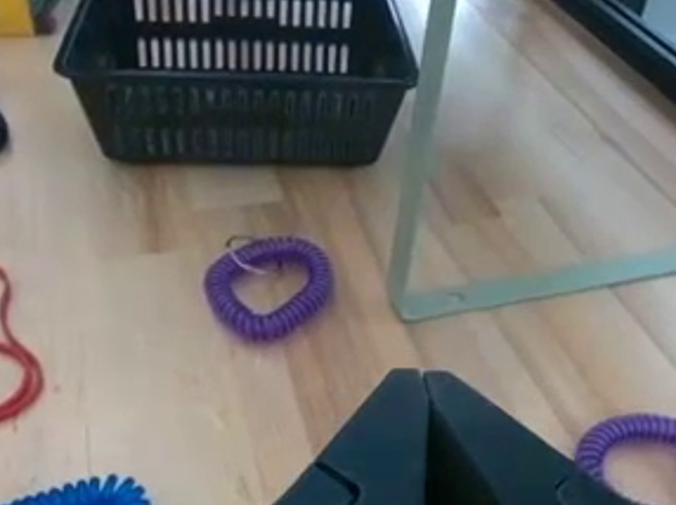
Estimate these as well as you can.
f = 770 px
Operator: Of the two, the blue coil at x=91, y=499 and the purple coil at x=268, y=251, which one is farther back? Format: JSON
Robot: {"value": "purple coil"}
